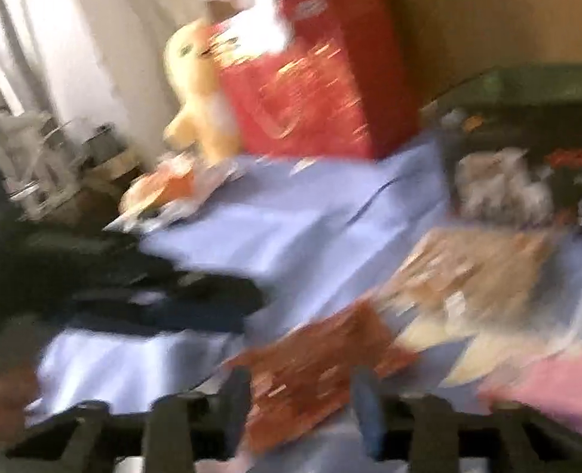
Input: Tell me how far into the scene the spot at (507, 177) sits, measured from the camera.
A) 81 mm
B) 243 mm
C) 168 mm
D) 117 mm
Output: B
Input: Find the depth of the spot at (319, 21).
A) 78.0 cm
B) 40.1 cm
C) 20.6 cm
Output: B
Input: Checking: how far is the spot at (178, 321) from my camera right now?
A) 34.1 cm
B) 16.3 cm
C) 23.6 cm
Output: C
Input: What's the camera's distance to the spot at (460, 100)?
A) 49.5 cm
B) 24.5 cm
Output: B
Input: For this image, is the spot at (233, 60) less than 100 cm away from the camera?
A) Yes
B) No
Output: A
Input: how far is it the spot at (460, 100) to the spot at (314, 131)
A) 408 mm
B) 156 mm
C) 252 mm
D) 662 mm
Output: C
